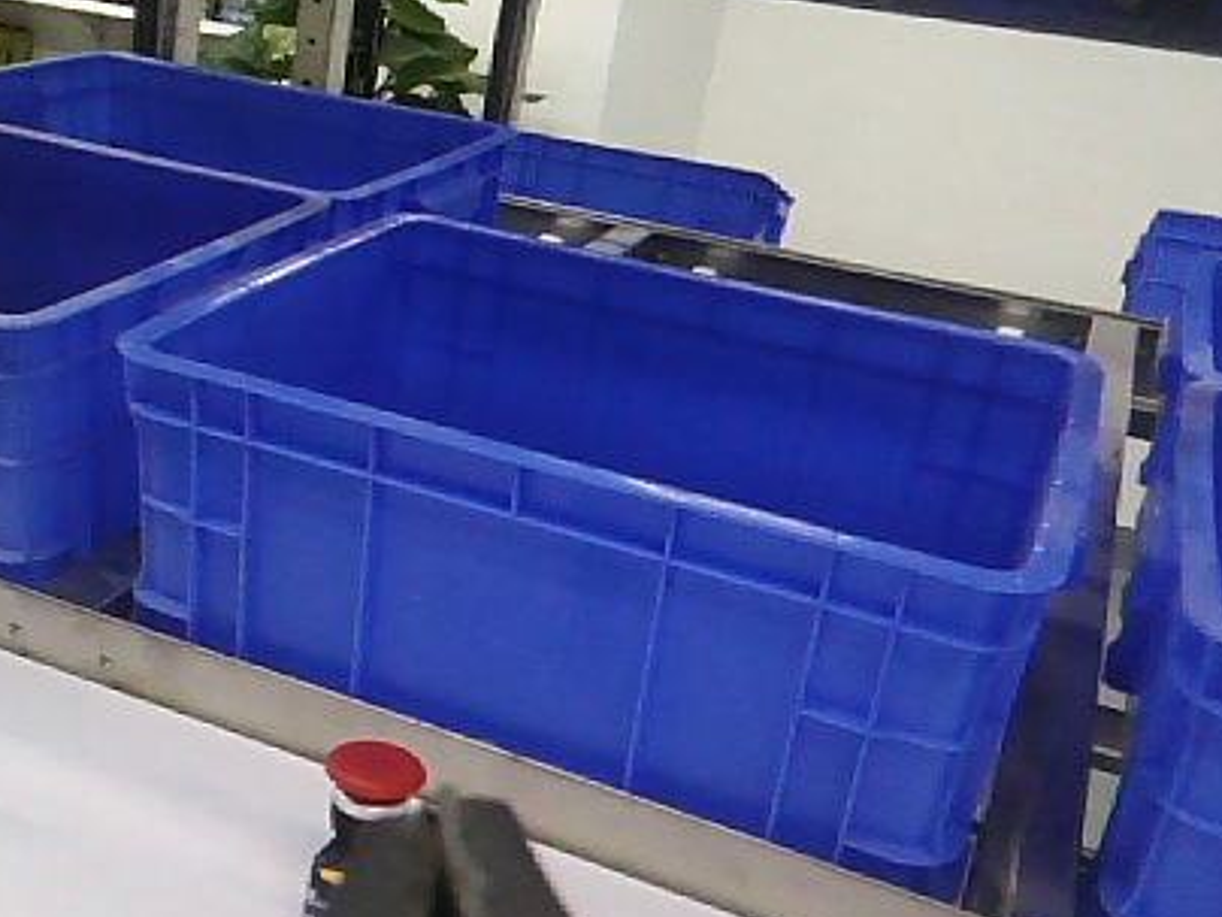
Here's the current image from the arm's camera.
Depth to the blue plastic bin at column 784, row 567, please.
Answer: 591 millimeters
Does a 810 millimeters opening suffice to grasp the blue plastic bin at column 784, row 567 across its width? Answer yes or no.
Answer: Yes
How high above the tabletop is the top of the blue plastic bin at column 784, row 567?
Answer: 210 millimeters
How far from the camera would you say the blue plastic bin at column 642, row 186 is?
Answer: 2234 millimeters
